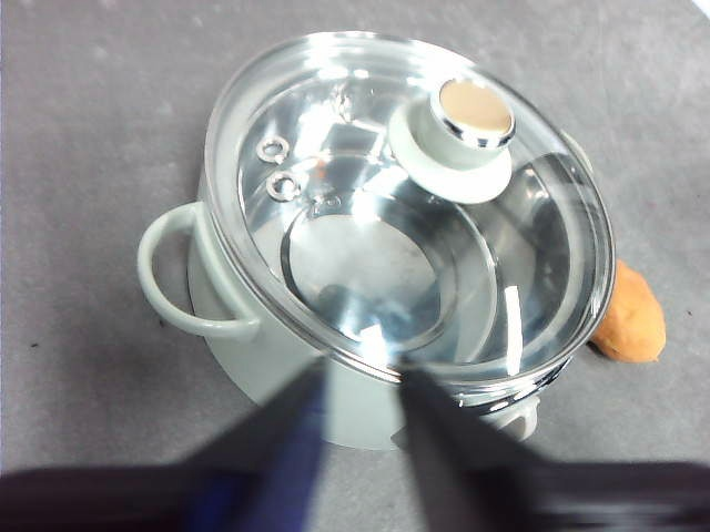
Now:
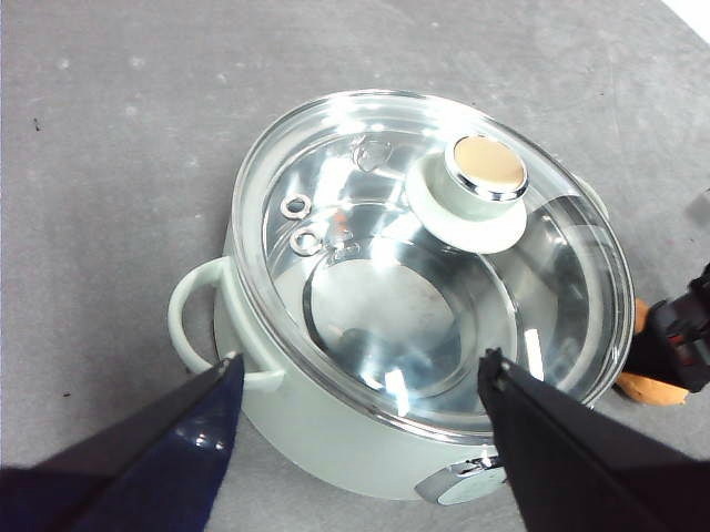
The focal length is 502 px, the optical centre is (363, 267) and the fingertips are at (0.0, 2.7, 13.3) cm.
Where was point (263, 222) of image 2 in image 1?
[239, 167]
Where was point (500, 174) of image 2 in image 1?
[487, 120]
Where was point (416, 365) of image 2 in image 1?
[397, 319]
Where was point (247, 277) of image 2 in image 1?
[222, 223]
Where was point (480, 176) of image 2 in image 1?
[466, 121]
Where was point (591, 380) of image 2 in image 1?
[570, 332]
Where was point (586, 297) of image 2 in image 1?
[567, 253]
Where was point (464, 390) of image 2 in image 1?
[444, 344]
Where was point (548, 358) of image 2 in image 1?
[526, 312]
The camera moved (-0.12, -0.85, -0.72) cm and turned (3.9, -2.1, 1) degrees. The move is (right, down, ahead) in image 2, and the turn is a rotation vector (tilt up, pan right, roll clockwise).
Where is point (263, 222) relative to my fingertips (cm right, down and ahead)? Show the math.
Same point in image 1: (239, 167)
Lens distortion: small
Corrected for the turn = (239, 167) rotated by (-3.9, 2.1, -1) degrees = (258, 205)
Parallax in y = 205 - 222 = -17 px
Pixels from centre = 205 - 267 = -62 px
Depth = (focal length * move down - pixels from centre * move ahead) / parallax = (502 * (-0.85) - (-62) * (-0.72)) / (-17) = (-426.7 - 44.64) / (-17) = -471.34 / (-17) = 27.7 cm
Right of the camera = (x - centre x) * depth / focal length = (263 - 363) * 27.7 / 502 = -5.5 cm
Down from the camera = (y - centre y) * depth / focal length = (222 - 267) * 27.7 / 502 = -2.5 cm
Offset = (right, down, depth) - fingertips = (-5.5, -2.5, 27.7) - (0.0, 2.7, 13.3) = (-5.5, -5.2, 14.4) cm
Is that point where the fingertips would close? no
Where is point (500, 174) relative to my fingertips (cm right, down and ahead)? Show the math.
Same point in image 1: (487, 120)
Lens distortion: small
Corrected for the turn = (487, 120) rotated by (-3.9, 2.1, -1) degrees = (502, 153)
Parallax in y = 153 - 174 = -21 px
Pixels from centre = 153 - 267 = -114 px
Depth = (focal length * move down - pixels from centre * move ahead) / parallax = (502 * (-0.85) - (-114) * (-0.72)) / (-21) = (-426.7 - 82.08) / (-21) = -508.78 / (-21) = 24.2 cm
Right of the camera = (x - centre x) * depth / focal length = (500 - 363) * 24.2 / 502 = 6.6 cm
Down from the camera = (y - centre y) * depth / focal length = (174 - 267) * 24.2 / 502 = -4.5 cm
Offset = (right, down, depth) - fingertips = (6.6, -4.5, 24.2) - (0.0, 2.7, 13.3) = (6.6, -7.2, 10.9) cm
Is that point where the fingertips would close? no
